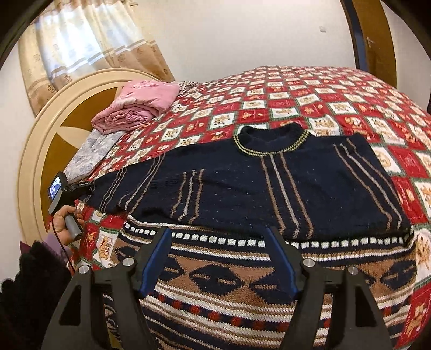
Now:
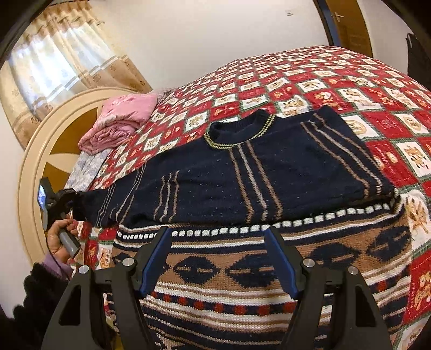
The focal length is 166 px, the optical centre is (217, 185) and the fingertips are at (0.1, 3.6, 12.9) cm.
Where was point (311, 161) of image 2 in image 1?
[341, 186]
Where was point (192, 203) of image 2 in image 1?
[218, 207]
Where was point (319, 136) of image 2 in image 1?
[350, 162]
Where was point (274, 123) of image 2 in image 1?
[307, 140]
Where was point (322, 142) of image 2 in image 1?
[353, 168]
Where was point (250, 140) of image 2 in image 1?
[282, 152]
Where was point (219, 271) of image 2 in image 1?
[243, 285]
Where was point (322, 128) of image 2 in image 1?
[353, 155]
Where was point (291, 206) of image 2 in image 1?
[321, 228]
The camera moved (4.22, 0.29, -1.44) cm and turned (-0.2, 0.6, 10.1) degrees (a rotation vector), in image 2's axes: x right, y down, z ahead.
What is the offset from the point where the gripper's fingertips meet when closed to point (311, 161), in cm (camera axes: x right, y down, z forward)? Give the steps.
Same point in image 1: (341, 186)
Lens distortion: too large to triangulate
Depth by eye ≈ 20.1 cm
Right of the camera ≈ 13.0 cm
Down from the camera ≈ -3.3 cm
From the fingertips = (right, down, depth) - fingertips = (13.0, -3.3, 20.1) - (0.1, 3.6, 12.9) = (12.9, -6.9, 7.2) cm
Would the fingertips close on that exact spot? no
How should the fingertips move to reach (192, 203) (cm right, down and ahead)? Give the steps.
Same point in image 1: (218, 207)
Lens distortion: small
Corrected for the turn = (218, 207) rotated by (0.2, -0.6, -10.1) degrees = (220, 206)
Disparity in x = 220 - 192 = 28 px
Pixels from centre = 220 - 217 = 3 px
Depth = (focal length · move right - pixels from centre · move ahead) / disparity = (166 · 4.22 - 3 · (-1.44)) / 28 = (700.52 - (-4.32)) / 28 = 704.84 / 28 = 25.2 cm
Right of the camera = (x - centre x) · depth / focal length = (192 - 217) · 25.2 / 166 = -3.8 cm
Down from the camera = (y - centre y) · depth / focal length = (203 - 185) · 25.2 / 166 = 2.7 cm
From the fingertips = (right, down, depth) - fingertips = (-3.8, 2.7, 25.2) - (0.1, 3.6, 12.9) = (-3.9, -0.9, 12.3) cm
Would the fingertips close on that exact spot? no
